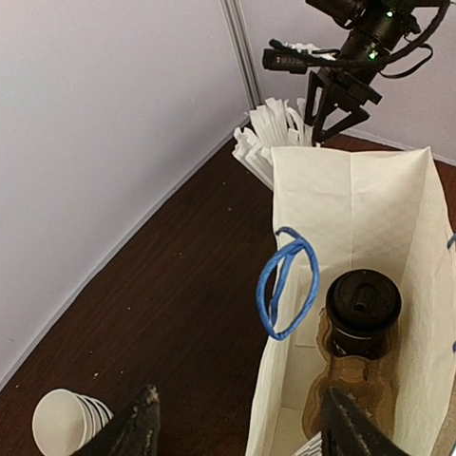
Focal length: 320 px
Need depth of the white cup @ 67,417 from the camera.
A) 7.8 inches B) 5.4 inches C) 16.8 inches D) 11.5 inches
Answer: D
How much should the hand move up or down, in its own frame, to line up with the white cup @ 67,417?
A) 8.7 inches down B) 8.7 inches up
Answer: A
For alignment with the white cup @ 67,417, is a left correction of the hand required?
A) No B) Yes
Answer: B
